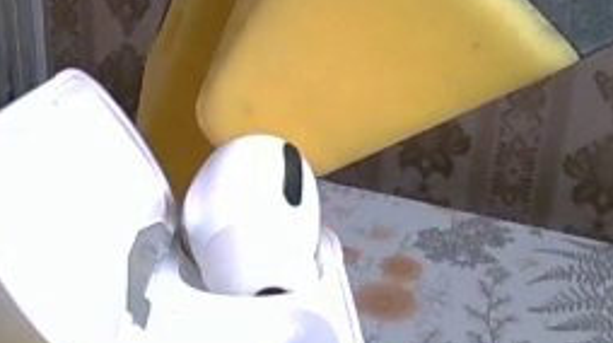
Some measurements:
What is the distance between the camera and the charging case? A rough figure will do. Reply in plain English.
6 centimeters or so.
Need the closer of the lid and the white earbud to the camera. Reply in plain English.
The closer one is the lid.
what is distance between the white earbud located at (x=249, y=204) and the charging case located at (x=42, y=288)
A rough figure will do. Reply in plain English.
Somewhere around 3 centimeters.
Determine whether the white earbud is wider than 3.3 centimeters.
nope
